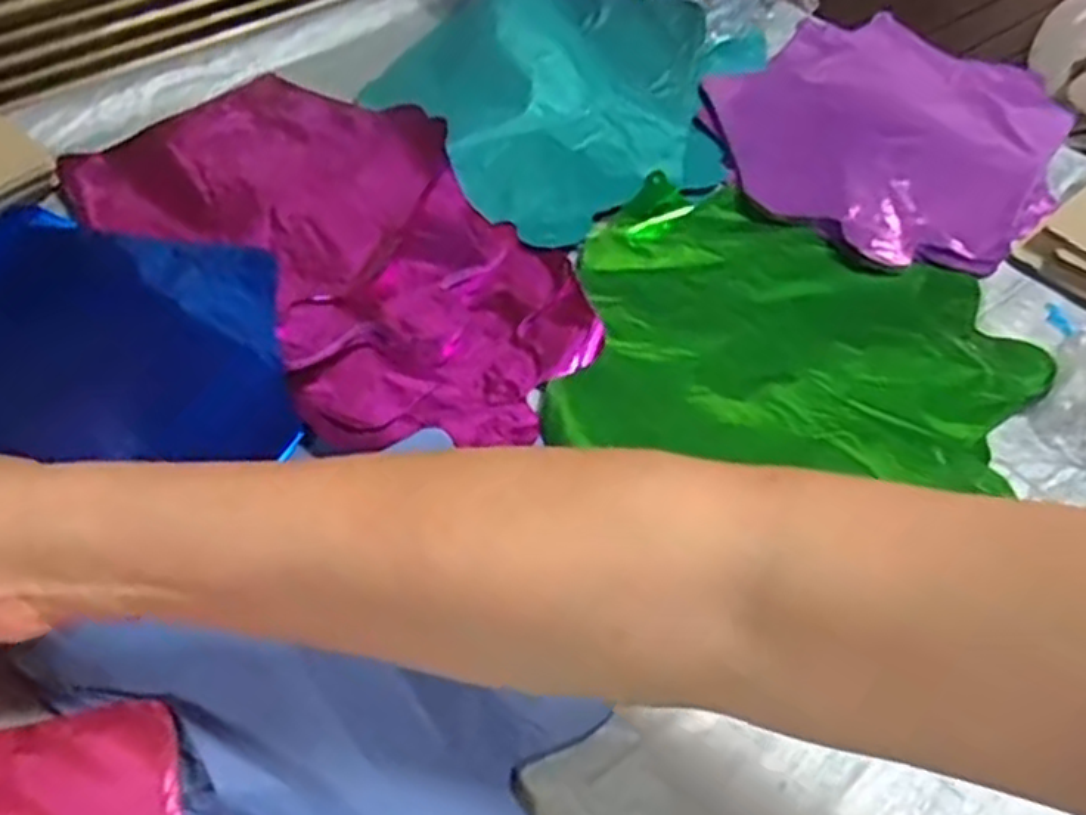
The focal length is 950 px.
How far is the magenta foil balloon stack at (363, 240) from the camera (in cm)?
57.1
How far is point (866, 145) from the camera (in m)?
0.625
